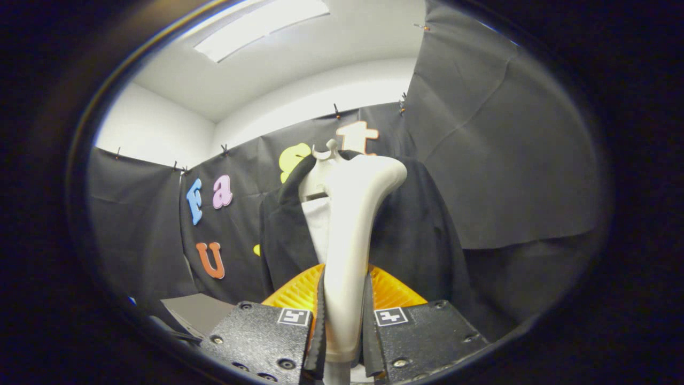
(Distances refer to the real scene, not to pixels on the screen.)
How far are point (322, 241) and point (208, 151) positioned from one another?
6.397 feet

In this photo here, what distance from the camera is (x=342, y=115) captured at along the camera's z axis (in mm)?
809

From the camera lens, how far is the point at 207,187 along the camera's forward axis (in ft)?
2.956

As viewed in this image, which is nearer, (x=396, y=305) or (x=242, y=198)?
(x=396, y=305)

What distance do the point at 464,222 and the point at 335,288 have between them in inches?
18.26

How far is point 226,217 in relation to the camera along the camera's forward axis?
83.4 centimetres

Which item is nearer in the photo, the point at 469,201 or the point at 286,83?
the point at 469,201

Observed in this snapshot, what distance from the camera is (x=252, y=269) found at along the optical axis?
2.448 ft

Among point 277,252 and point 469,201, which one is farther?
point 469,201

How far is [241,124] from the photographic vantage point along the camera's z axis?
47.93 inches

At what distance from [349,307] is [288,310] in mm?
46

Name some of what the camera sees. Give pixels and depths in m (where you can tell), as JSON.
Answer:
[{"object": "black jacket", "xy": [411, 235], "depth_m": 0.242}, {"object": "small square black-and-white marker", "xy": [295, 317], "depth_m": 0.059}, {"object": "garment steamer", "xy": [350, 235], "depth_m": 0.124}, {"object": "pale hanger", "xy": [320, 160]}]

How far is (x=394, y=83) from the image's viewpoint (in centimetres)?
89.9

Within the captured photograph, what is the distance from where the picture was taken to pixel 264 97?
1.219 meters

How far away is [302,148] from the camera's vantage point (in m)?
0.795

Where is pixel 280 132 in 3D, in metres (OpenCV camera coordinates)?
(-0.370, -0.401, 0.858)

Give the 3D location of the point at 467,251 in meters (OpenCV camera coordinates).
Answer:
(0.371, 0.198, 0.403)

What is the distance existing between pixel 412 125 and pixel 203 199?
1.360m
